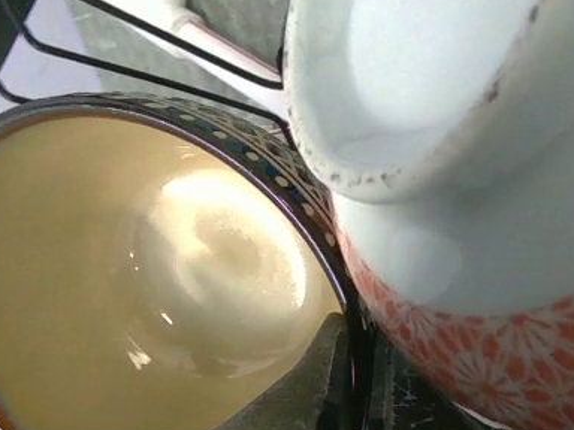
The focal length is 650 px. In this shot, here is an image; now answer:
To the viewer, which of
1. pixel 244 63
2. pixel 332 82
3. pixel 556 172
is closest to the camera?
pixel 556 172

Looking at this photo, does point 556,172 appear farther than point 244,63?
No

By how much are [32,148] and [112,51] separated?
0.466 metres

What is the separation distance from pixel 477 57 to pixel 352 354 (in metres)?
0.072

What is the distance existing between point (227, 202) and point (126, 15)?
39.3 centimetres

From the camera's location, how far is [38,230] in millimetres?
173

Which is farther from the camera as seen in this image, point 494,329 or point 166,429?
point 166,429

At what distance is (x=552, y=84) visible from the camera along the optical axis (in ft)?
0.173

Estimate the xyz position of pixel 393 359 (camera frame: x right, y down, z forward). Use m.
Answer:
(0.018, 0.024, 0.106)

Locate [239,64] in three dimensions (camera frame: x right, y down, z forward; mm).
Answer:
(-30, -103, 462)

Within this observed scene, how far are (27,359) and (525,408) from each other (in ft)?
0.466

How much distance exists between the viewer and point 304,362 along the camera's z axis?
0.365 ft

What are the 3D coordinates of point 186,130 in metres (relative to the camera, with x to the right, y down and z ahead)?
(-0.019, -0.016, 0.129)

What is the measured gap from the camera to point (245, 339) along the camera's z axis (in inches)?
6.98

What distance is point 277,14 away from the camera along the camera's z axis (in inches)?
17.74

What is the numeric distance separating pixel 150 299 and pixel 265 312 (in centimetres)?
3.3

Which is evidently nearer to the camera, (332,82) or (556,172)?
(556,172)

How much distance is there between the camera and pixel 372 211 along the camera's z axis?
81 mm

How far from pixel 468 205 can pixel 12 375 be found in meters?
0.147

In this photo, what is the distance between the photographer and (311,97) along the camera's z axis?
0.083 meters

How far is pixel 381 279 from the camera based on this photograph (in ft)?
0.276

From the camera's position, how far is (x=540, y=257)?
6.2 cm

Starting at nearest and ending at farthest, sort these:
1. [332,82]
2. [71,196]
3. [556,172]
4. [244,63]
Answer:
1. [556,172]
2. [332,82]
3. [71,196]
4. [244,63]
